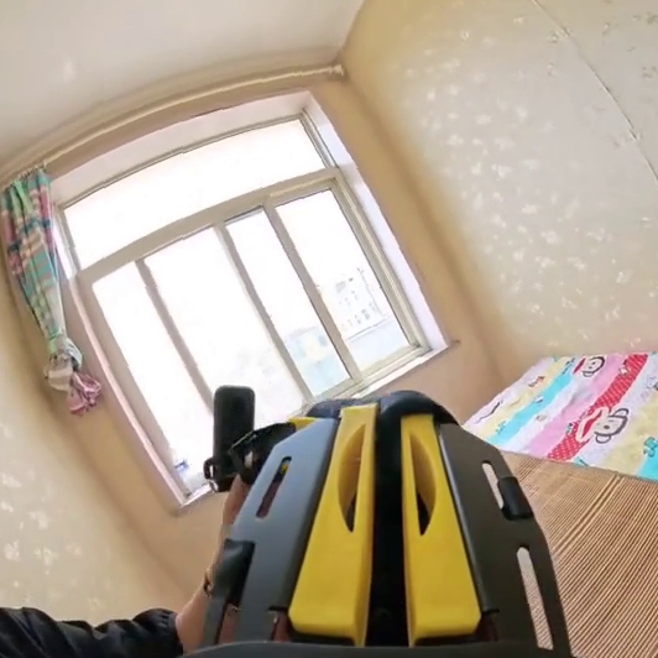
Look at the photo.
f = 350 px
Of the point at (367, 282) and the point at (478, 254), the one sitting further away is the point at (367, 282).
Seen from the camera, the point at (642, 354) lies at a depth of 1.23 metres.
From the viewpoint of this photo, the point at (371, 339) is 2.41 metres away.
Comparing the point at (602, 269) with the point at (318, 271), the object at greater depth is the point at (318, 271).
